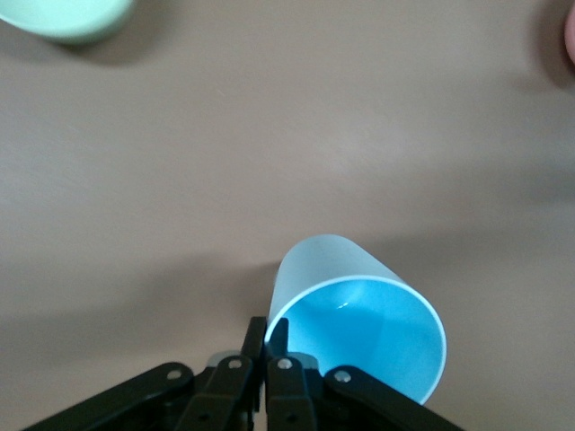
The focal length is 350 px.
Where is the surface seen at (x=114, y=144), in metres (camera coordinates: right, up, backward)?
(-0.170, 0.073, -0.335)

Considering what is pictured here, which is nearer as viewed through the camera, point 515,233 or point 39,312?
point 39,312

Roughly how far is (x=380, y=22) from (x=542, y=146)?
0.260 metres

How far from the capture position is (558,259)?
0.453m

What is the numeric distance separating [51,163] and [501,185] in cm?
50.0

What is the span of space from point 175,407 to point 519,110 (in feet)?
1.637

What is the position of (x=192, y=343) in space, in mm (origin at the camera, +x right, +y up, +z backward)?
(-101, -129, -359)

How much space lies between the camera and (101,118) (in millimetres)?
332

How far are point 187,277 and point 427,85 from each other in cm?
34.6

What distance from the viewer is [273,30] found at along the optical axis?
0.365 m

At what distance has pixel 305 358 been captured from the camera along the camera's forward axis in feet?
0.461

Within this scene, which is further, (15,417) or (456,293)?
(456,293)

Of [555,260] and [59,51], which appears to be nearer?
[59,51]

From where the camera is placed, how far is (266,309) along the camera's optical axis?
37.5 centimetres

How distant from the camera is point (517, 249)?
1.442 ft

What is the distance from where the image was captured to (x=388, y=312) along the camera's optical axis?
0.189 metres

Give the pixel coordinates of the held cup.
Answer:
[359,328]

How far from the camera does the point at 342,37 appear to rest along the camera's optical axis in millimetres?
382
